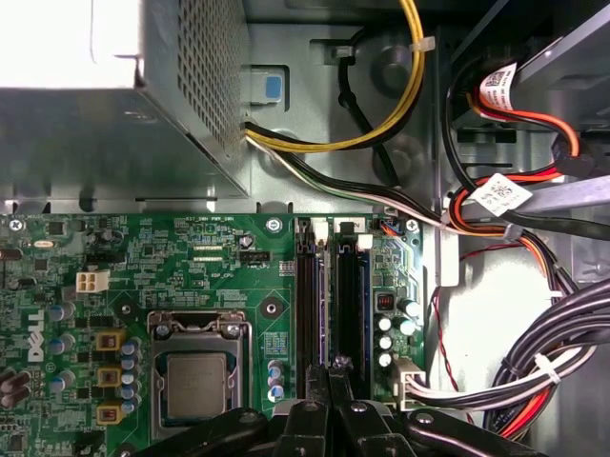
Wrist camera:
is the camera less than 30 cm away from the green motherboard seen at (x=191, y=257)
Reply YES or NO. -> YES.
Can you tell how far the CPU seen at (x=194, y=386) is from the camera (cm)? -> 18.9 cm.
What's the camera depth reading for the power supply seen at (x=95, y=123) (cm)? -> 7.4 cm.
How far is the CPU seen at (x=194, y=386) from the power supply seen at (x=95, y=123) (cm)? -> 15.3 cm.
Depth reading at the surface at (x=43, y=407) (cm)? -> 19.2 cm.
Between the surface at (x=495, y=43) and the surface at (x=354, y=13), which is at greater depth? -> The surface at (x=354, y=13).
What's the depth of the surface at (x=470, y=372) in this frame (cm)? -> 21.4 cm.
